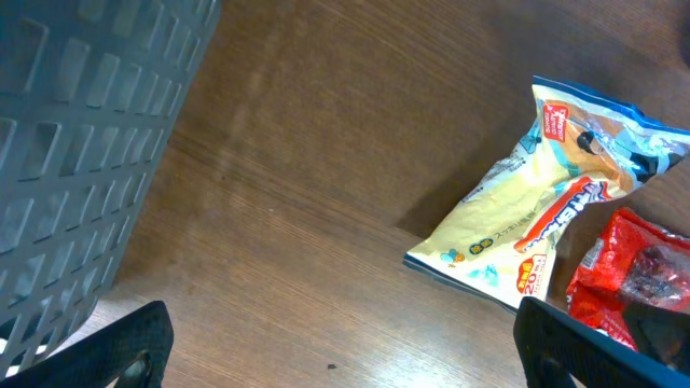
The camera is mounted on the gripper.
Estimate from the photo: is the yellow snack bag located at (x=593, y=150) more than 46 centimetres from the gripper's fingertips in a straight line? Return JSON.
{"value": false}

Alignment check: must the grey basket located at (x=101, y=55) move left or right in the picture to be in line with the fixed gripper? Return JSON.
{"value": "right"}

To be at the grey basket located at (x=101, y=55), must the yellow snack bag located at (x=593, y=150) go farther from the camera or closer to it? Return JSON.
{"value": "closer"}

What vertical direction in the picture is the grey basket located at (x=101, y=55) from the yellow snack bag located at (x=593, y=150), up or down? Return JSON.
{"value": "up"}

